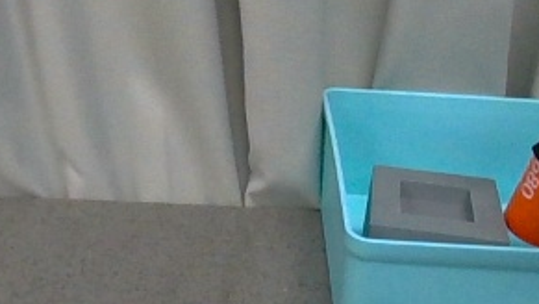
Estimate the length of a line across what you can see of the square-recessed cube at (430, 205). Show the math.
Real size ≈ 9.0 cm
Endpoints: (369, 201), (500, 211)
Size in pixels = √((500 - 369)² + (211 - 201)²) = 131 px
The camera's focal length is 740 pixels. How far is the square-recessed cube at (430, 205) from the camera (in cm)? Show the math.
Distance from the camera = focal length · real size / size in pixels = 740 · 9.0 / 131 = 50.8 cm
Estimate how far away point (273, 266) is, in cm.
59.9
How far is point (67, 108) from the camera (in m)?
0.62
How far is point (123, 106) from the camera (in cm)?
63.0
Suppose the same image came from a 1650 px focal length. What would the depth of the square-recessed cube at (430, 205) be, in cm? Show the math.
Distance from the camera = focal length · real size / size in pixels = 1650 · 9.0 / 131 = 113.4 cm
